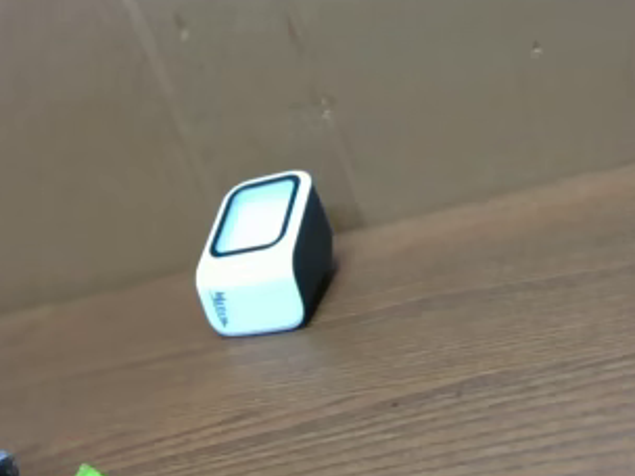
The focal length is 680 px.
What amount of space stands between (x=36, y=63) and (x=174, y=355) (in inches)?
13.11

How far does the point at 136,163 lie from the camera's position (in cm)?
70.3

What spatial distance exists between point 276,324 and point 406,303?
104 mm

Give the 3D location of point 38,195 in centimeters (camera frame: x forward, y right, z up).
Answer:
(75.5, -30.4, 4.7)

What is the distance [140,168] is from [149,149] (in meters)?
0.025

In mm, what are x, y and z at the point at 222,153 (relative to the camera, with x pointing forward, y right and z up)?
(673, -92, 83)

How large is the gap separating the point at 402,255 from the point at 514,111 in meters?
0.159

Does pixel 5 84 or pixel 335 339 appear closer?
pixel 335 339

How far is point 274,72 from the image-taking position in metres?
0.622

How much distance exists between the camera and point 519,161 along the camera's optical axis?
1.970ft

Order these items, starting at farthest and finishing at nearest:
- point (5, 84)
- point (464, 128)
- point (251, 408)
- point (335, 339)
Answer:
point (5, 84), point (464, 128), point (335, 339), point (251, 408)

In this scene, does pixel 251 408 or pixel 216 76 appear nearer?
pixel 251 408

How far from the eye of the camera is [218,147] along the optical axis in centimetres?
67.1

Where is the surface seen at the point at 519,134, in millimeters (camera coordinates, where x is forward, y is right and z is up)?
(589, 178, 91)

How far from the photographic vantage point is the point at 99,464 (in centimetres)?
46.7

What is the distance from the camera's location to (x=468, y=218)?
0.595 metres

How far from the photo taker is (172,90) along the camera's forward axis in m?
0.656

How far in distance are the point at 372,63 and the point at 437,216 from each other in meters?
0.150

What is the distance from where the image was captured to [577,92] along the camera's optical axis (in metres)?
0.561

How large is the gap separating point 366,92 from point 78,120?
0.984 feet

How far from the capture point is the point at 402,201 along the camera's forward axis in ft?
2.123

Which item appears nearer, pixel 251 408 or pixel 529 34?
pixel 251 408

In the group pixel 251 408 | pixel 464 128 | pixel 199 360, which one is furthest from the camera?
pixel 464 128
